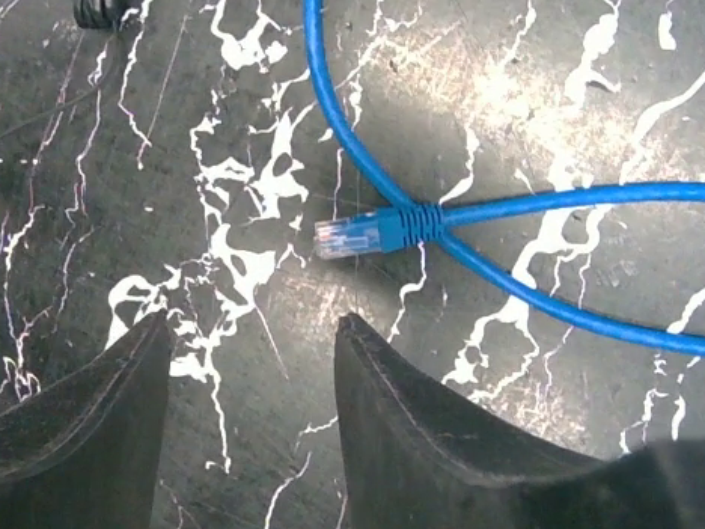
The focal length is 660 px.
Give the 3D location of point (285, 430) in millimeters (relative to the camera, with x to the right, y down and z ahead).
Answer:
(-28, 67, 266)

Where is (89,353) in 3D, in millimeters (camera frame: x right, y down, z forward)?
(-114, 39, 270)

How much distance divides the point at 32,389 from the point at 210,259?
106mm

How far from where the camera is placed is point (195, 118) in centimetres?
24.6

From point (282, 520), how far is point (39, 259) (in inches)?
5.93

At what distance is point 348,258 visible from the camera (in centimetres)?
25.0

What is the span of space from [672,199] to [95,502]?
0.690 ft

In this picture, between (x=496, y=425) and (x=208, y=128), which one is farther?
(x=208, y=128)

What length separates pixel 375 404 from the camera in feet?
0.34

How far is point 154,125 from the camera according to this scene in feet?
0.81

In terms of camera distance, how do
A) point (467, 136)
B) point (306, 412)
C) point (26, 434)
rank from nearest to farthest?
point (26, 434) → point (467, 136) → point (306, 412)

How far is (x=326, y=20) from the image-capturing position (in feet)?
0.77

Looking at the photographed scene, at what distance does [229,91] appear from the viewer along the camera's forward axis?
0.24 m

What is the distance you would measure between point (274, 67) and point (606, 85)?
0.373ft

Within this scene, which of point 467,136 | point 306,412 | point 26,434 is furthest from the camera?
point 306,412

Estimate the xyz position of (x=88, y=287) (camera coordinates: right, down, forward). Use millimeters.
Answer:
(-112, 10, 264)

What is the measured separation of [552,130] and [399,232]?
2.50 inches

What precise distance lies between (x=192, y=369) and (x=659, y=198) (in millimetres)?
183

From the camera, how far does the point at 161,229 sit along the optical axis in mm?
256

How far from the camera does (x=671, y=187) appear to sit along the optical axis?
0.756 feet

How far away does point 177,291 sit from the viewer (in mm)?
260

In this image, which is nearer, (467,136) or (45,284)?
(467,136)

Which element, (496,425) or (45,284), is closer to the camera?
(496,425)
